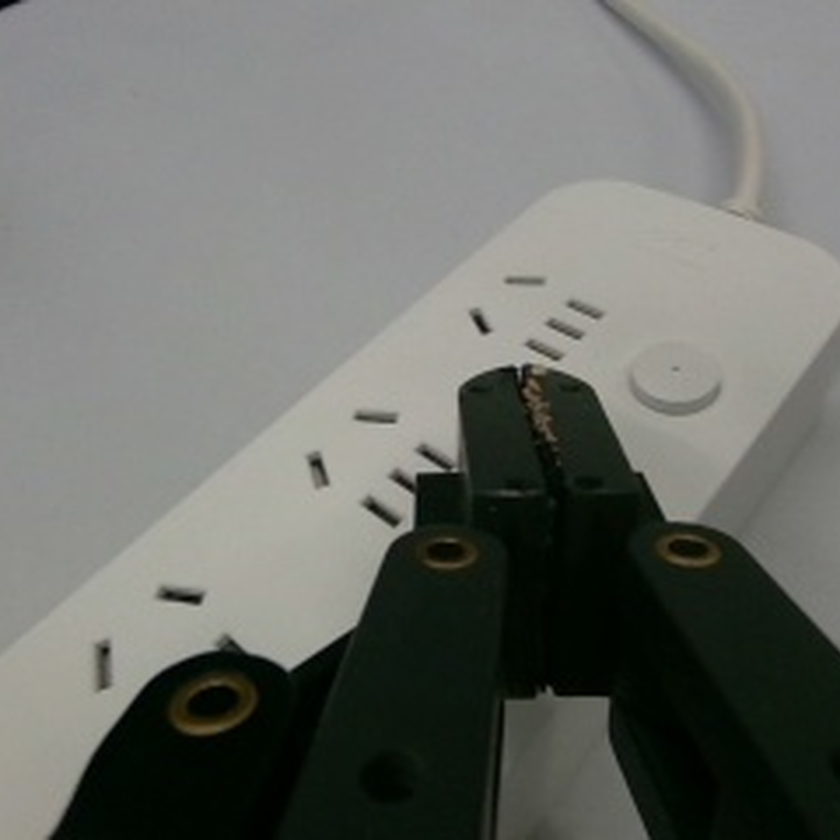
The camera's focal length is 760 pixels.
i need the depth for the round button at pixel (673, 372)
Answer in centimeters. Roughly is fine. 13
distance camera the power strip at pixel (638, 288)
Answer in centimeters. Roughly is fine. 15
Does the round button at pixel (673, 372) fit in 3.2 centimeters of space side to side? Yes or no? yes
